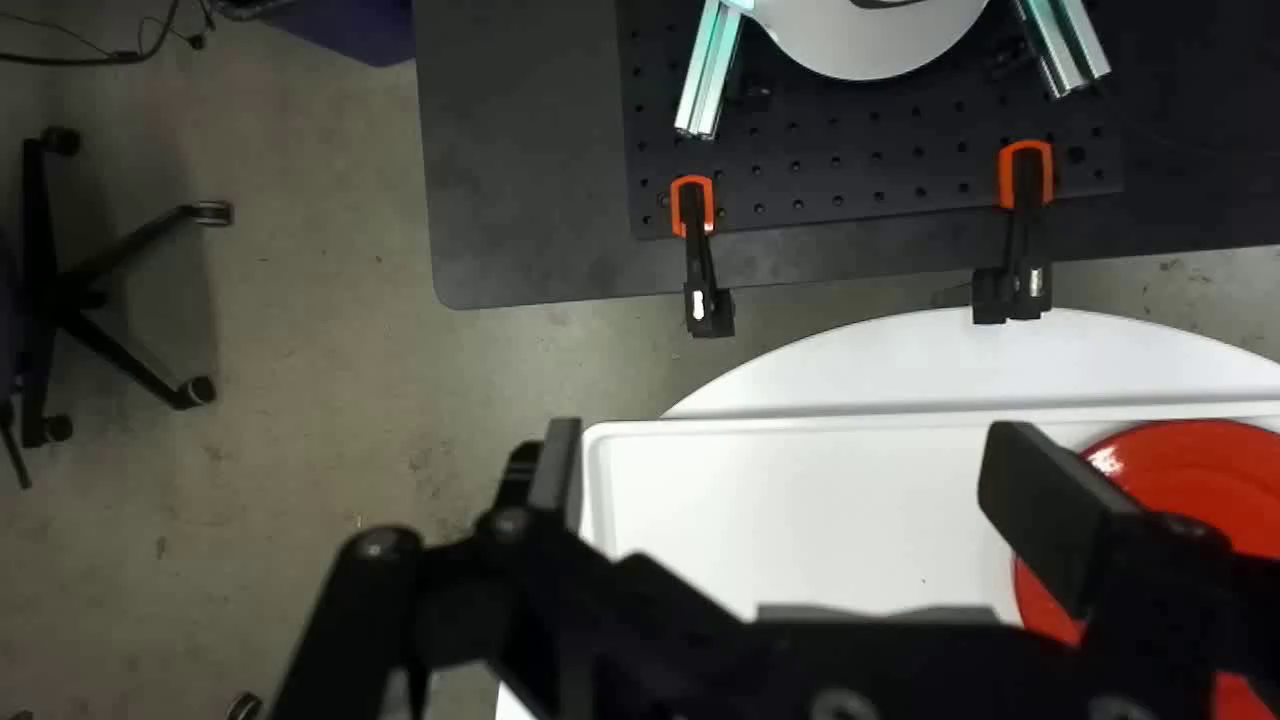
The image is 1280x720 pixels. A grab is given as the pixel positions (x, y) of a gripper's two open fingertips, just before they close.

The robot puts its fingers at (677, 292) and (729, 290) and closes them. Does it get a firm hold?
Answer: Yes

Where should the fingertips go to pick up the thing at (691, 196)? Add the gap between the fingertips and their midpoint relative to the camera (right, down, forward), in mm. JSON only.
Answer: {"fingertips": [[676, 257], [725, 254]], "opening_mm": 36, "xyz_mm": [43, -78, 536]}

